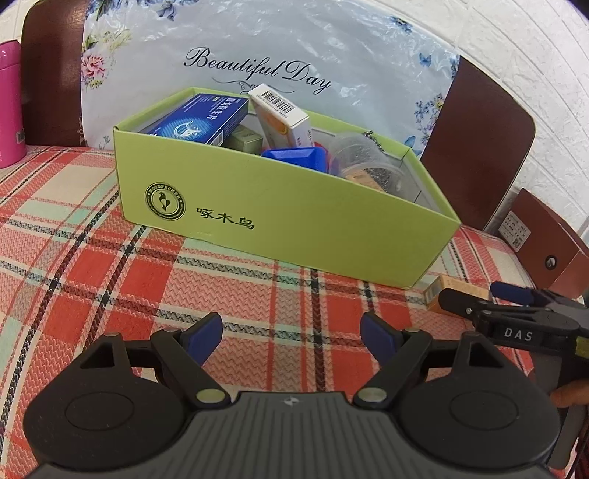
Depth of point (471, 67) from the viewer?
24.6cm

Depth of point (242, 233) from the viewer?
21.1cm

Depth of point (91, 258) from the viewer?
17.6cm

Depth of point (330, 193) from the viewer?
18.0cm

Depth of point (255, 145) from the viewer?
22.3cm

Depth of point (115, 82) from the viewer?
24.6cm

